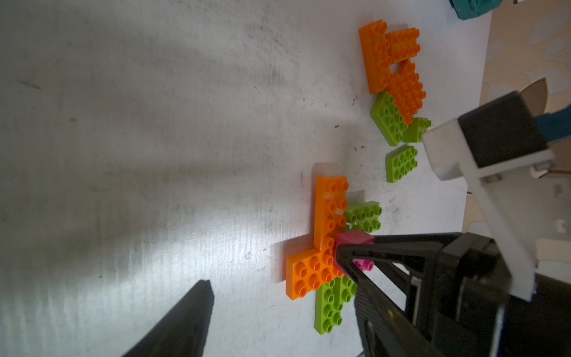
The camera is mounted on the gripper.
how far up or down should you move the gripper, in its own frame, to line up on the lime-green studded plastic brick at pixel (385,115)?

up by 4.5 cm

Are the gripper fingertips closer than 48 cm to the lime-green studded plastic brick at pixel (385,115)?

yes

